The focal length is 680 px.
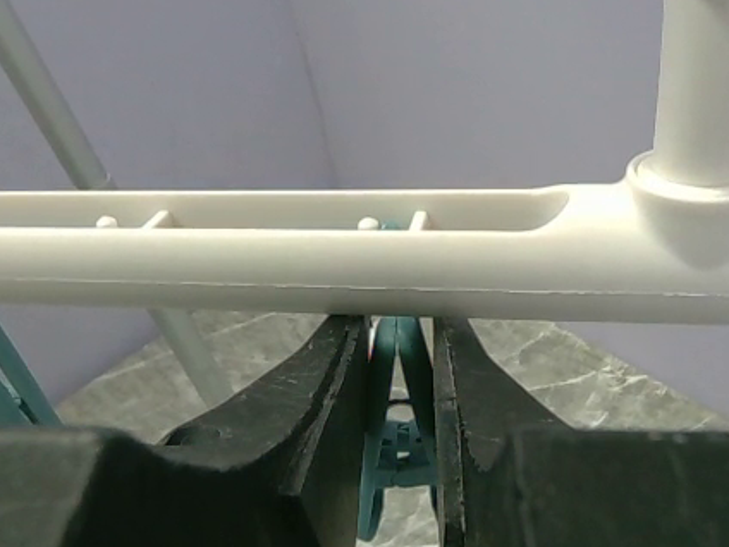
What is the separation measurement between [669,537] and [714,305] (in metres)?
0.09

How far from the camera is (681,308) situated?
0.11 meters

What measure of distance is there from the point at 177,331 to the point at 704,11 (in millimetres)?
466

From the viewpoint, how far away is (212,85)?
745mm

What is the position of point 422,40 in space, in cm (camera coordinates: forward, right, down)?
(60.9, 5.3, -21.5)

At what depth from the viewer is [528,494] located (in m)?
0.03

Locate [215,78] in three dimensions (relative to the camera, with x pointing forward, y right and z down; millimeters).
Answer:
(745, -162, -214)

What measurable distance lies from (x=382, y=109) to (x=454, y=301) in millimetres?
642

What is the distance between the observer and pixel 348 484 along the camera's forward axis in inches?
3.96

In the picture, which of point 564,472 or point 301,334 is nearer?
point 564,472

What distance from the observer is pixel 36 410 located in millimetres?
187

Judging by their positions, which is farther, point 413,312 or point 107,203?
point 107,203

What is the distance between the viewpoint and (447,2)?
0.56 meters

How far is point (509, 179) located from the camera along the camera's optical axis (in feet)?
2.05

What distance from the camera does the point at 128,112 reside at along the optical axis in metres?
0.70

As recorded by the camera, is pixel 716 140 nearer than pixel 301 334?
Yes

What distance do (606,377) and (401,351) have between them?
55.0cm
